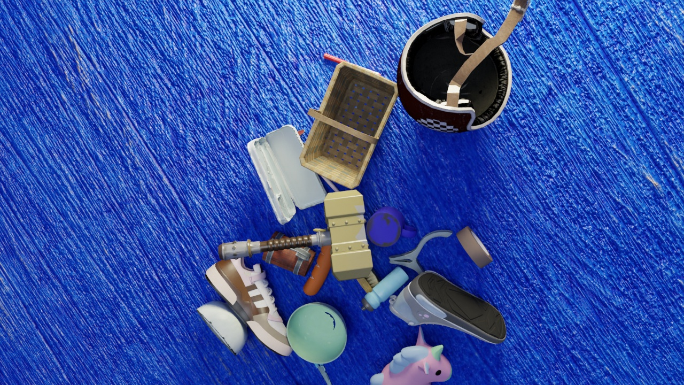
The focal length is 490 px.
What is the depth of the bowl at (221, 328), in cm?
124.2
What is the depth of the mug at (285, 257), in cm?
118.2
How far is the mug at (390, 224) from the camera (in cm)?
112.6
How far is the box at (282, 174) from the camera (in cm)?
113.9
